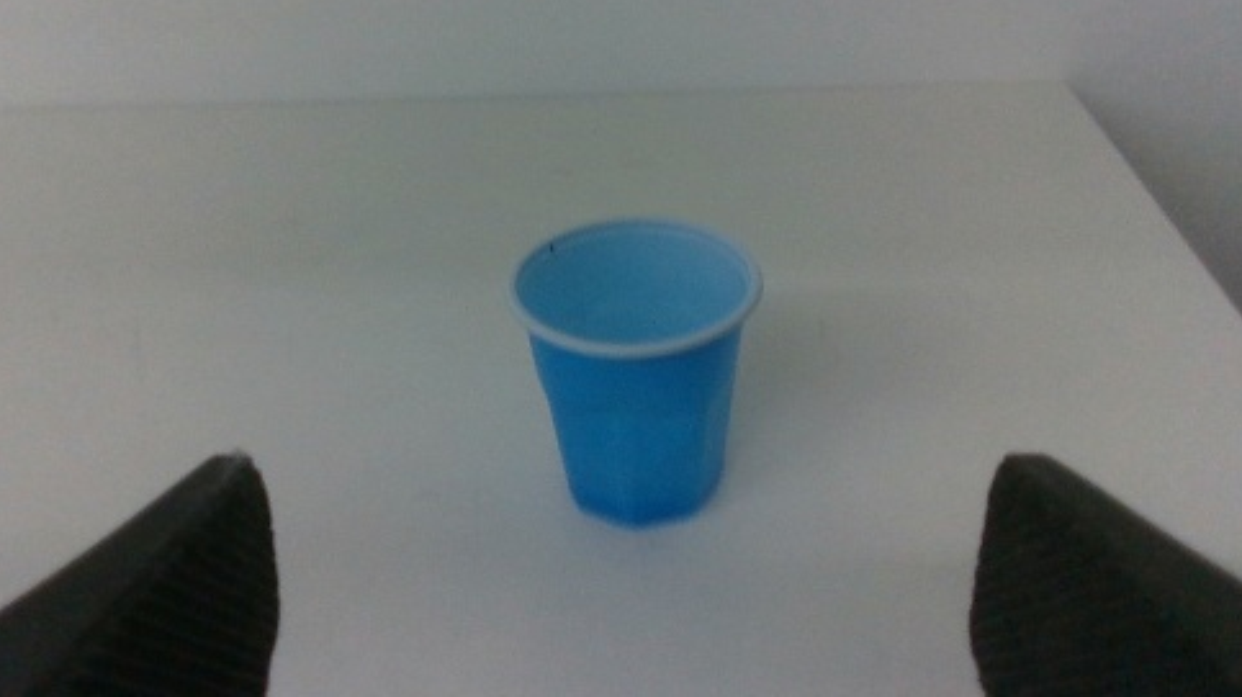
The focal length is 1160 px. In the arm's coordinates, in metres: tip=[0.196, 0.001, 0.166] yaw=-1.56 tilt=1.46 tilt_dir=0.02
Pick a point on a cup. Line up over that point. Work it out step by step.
Cup: at (636, 286)
Going straight down, the gripper lands: below the image
Gap right in the image ~ 0.009 m
Gap up in the image ~ 0.219 m
Image right, in the arm's axes = (cos(yaw), sin(yaw)) = (cos(-1.56), sin(-1.56)) = (0.011, -1.000)
Image up, in the arm's axes = (-sin(yaw), cos(yaw)) = (1.000, 0.011)
Move = gap right * image right + gap up * image up = 0.009 * (0.011, -1.000) + 0.219 * (1.000, 0.011) = (0.219, -0.007) m
Target = tip + move = (0.196, 0.001) + (0.219, -0.007) = (0.415, -0.006) m
Distance to move = sqrt(0.219**2 + (-0.007)**2) = 0.219 m
Lined up before moving (within 0.02 m)? 0.219 >= 0.02, so no
